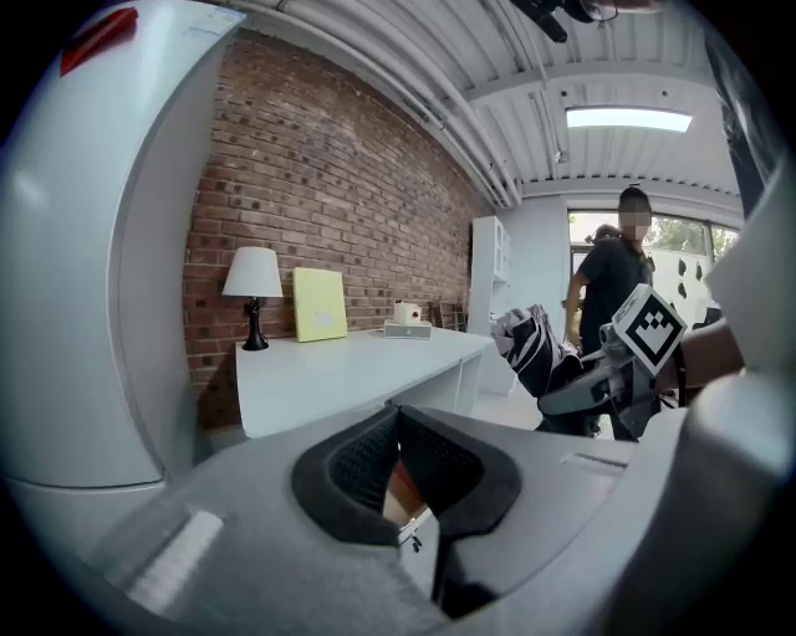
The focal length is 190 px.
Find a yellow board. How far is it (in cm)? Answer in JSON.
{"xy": [320, 303], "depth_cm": 81.0}
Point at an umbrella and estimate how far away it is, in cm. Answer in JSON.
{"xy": [529, 349], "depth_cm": 20.2}
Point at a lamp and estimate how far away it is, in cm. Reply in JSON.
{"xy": [254, 292], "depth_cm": 51.4}
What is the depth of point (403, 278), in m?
1.314
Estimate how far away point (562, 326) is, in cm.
220.4
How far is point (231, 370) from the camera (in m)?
0.626
